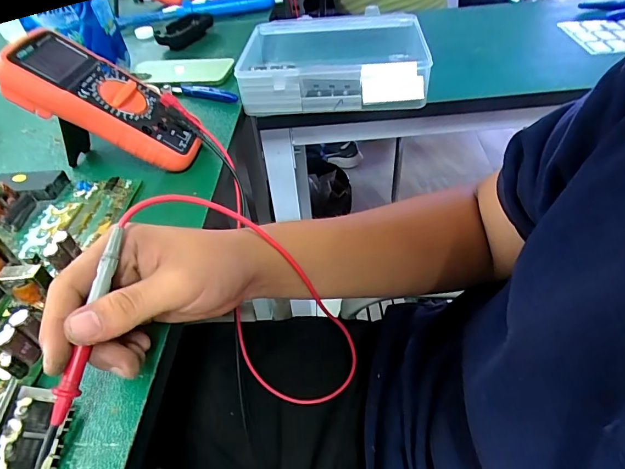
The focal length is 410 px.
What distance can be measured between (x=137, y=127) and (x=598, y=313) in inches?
14.76

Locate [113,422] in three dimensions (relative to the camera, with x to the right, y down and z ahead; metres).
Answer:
(-0.111, 0.105, 0.235)

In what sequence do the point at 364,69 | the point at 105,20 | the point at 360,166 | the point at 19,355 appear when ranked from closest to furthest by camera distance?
the point at 19,355 < the point at 364,69 < the point at 105,20 < the point at 360,166

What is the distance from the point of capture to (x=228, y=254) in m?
0.257

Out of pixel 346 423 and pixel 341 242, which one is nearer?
pixel 341 242

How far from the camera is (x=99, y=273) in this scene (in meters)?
0.219

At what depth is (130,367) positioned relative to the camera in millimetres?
216

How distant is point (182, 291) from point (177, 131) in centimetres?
22.9

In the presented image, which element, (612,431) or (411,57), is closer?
(612,431)

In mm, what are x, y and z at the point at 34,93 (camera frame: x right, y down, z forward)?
(-238, -121, 352)

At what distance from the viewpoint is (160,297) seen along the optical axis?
218mm

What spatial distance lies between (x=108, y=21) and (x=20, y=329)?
44.9cm

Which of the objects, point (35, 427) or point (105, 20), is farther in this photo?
point (105, 20)

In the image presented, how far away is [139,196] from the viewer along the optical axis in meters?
0.392

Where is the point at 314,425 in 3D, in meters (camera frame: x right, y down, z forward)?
(0.002, 0.188, 0.412)

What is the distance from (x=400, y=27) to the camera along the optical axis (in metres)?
0.586

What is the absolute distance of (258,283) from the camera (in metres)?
0.283

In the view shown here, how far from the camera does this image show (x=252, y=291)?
0.290 meters

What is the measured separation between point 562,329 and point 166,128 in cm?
36.1

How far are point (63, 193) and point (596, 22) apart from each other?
0.776 m

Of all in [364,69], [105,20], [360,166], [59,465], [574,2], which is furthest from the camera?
[360,166]

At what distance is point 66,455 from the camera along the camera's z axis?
0.225 m

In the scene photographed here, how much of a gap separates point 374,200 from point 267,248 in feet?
4.858
